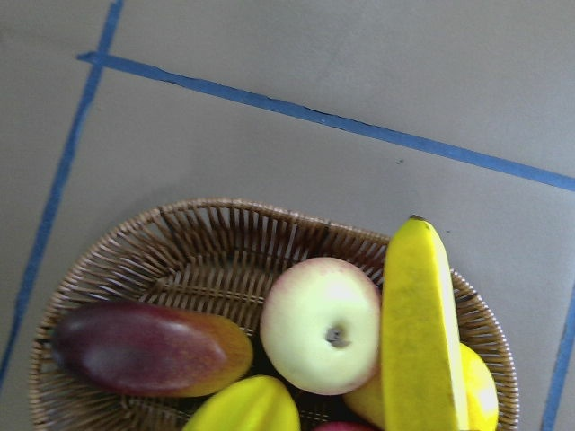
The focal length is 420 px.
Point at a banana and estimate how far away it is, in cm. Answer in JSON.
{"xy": [422, 370], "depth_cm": 21.3}
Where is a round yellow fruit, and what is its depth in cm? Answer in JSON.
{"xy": [364, 401], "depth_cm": 25.3}
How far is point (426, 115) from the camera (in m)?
0.321
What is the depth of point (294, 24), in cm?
32.1
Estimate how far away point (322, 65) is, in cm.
32.0
